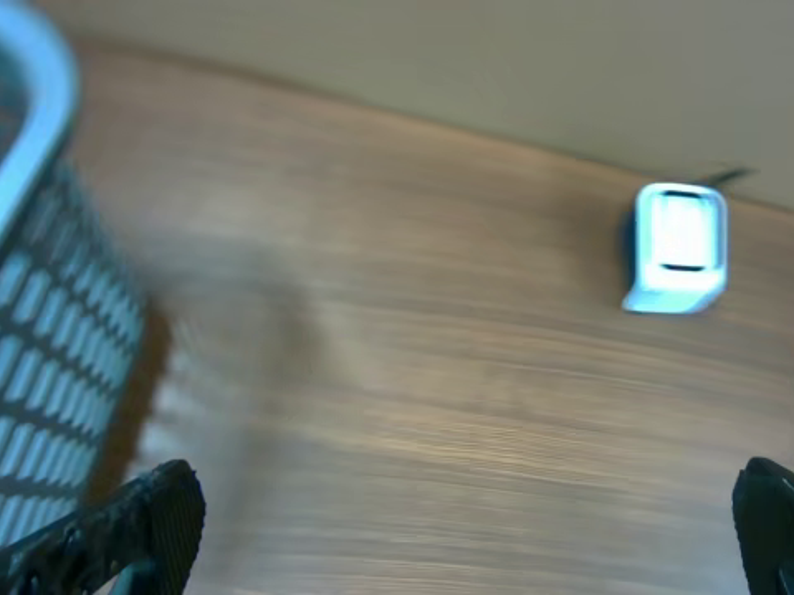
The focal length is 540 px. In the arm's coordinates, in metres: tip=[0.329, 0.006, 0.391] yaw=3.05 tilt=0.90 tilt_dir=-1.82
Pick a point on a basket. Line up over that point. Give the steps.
Basket: pixel (42, 299)
Where the gripper would land: (376, 530)
Gap right in the picture ≈ -0.192 m
Gap up in the picture ≈ 0.106 m
Picture right, in the arm's axes = (cos(yaw), sin(yaw)) = (cos(3.05), sin(3.05)) = (-0.996, 0.091)
Picture up, in the arm's axes = (-sin(yaw), cos(yaw)) = (-0.091, -0.996)
Move = gap right × picture right + gap up × picture up = -0.192 × (-0.996, 0.091) + 0.106 × (-0.091, -0.996) = (0.182, -0.123) m
Goal = tip + move = (0.329, 0.006) + (0.182, -0.123) = (0.511, -0.117) m
Length of the move = √(0.182² + (-0.123)²) = 0.220 m
Lined up already (within 0.02 m)? 0.220 ≥ 0.02, so no
